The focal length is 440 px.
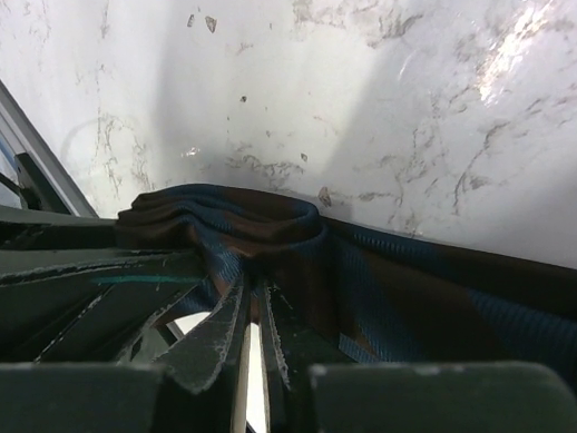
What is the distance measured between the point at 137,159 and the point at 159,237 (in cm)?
7.9

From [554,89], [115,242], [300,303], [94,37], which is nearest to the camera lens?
[554,89]

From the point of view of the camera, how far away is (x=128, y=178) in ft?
0.789

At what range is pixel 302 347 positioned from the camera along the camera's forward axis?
86 millimetres

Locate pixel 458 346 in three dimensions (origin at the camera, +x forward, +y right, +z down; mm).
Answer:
(113, 43, 33)

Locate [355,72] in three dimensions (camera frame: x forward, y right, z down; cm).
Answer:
(11.5, 1.7, -3.7)

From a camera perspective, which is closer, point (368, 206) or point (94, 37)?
point (368, 206)

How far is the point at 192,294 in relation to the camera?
172 mm

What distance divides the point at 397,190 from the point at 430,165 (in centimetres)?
1.3

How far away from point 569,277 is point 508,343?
0.068ft

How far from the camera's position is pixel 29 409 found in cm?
3.1

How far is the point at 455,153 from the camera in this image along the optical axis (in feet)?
0.343

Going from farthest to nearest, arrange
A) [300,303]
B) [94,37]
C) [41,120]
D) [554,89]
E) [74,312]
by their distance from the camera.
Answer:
1. [41,120]
2. [94,37]
3. [74,312]
4. [300,303]
5. [554,89]

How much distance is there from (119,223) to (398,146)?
0.365 ft

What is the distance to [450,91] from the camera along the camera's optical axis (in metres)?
0.100

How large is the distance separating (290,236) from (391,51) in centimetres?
6.0

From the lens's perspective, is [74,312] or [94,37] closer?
[74,312]

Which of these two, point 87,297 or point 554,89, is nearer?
point 554,89

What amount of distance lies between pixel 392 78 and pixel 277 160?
0.168 feet

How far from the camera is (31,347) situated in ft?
0.455

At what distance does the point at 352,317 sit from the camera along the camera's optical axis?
137 millimetres

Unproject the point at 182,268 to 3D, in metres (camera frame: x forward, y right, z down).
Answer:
(0.157, -0.039, 0.019)

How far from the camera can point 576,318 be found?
96 millimetres
